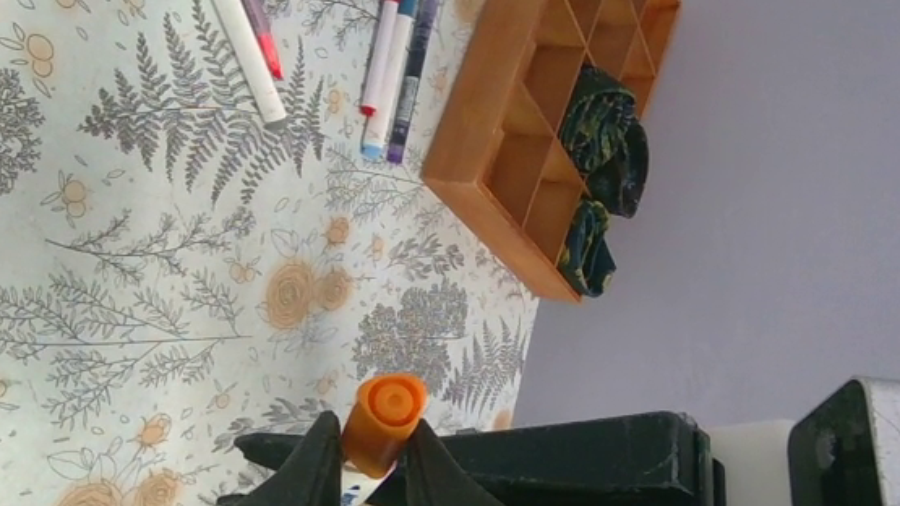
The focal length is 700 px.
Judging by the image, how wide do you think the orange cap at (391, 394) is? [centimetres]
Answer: 1.1 centimetres
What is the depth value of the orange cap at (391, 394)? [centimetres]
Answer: 12.6 centimetres
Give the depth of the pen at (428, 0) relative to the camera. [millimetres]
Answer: 471 millimetres
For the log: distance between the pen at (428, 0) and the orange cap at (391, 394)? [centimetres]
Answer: 42.2 centimetres
